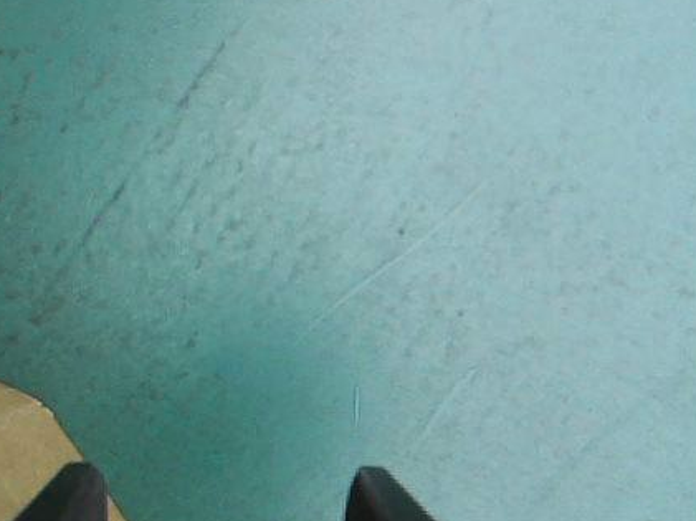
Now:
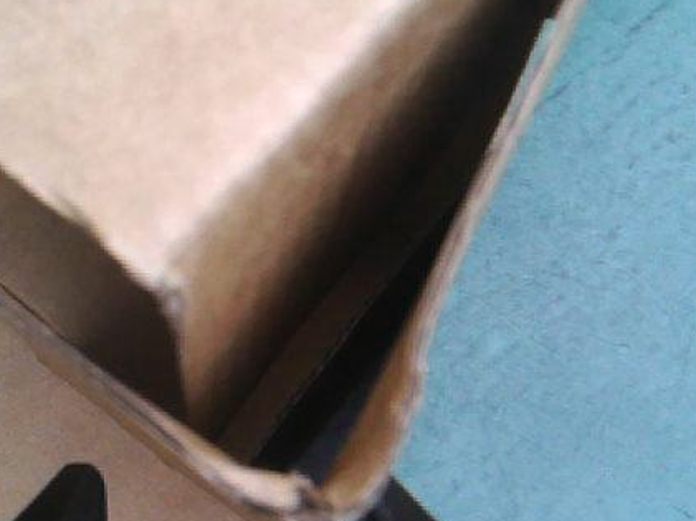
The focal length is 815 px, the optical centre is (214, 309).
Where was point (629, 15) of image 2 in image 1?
[173, 84]
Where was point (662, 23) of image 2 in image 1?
[207, 88]
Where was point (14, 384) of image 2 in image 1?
out of view
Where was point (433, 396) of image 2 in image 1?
out of view
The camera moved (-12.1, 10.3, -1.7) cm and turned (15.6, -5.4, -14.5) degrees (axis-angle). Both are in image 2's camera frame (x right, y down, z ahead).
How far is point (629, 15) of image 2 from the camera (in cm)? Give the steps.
Match in image 1: (173, 84)
Lens distortion: small
Corrected for the turn = (173, 84) rotated by (-15.6, 5.4, 14.5) degrees = (278, 316)
Disparity in x = 278 - 629 = -351 px
Pixels from centre = 278 - 214 = 64 px
Depth = (focal length × move right - pixels from centre × move ahead) / disparity = (815 × (-12.1) - 64 × (-1.7)) / (-351) = (-9861.5 - (-108.8)) / (-351) = -9752.7 / (-351) = 27.8 cm
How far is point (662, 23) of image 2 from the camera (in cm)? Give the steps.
Match in image 1: (207, 88)
Lens distortion: small
Corrected for the turn = (207, 88) rotated by (-15.6, 5.4, 14.5) degrees = (309, 327)
Disparity in x = 309 - 662 = -353 px
Pixels from centre = 309 - 214 = 95 px
Depth = (focal length × move right - pixels from centre × move ahead) / disparity = (815 × (-12.1) - 95 × (-1.7)) / (-353) = (-9861.5 - (-161.5)) / (-353) = -9700 / (-353) = 27.5 cm
